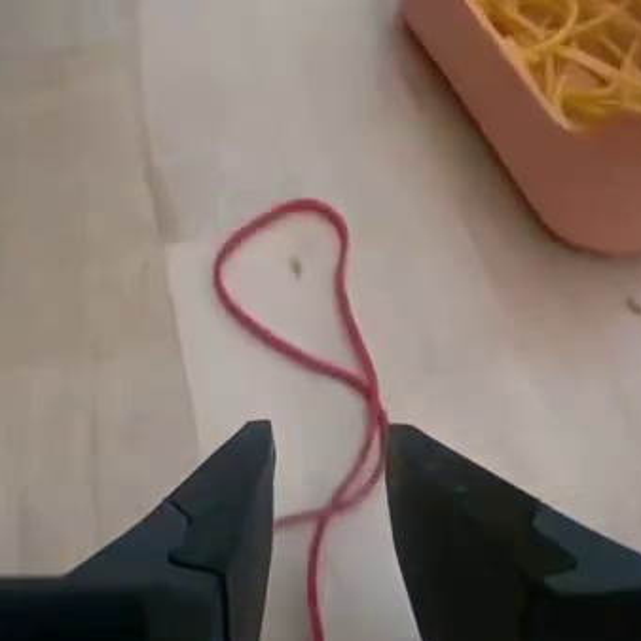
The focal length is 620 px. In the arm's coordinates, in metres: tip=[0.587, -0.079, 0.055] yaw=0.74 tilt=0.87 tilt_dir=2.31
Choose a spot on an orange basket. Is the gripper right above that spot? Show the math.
Orange basket: at (640, 181)
Going straight down, the gripper lands at: (318, 516)
Offset right in the picture ~ 0.081 m
Offset up in the picture ~ 0.075 m
Picture right, in the arm's axes = (cos(yaw), sin(yaw)) = (cos(0.74), sin(0.74)) = (0.738, 0.674)
Picture up, in the arm's axes = (-sin(yaw), cos(yaw)) = (-0.674, 0.738)
Move = offset right * picture right + offset up * picture up = 0.081 * (0.738, 0.674) + 0.075 * (-0.674, 0.738) = (0.009, 0.110) m
New position = tip + move = (0.587, -0.079) + (0.009, 0.110) = (0.596, 0.031) m
Length of the move = sqrt(0.009**2 + 0.110**2) = 0.110 m
Lined up (within 0.02 m)? 0.110 >= 0.02, so no
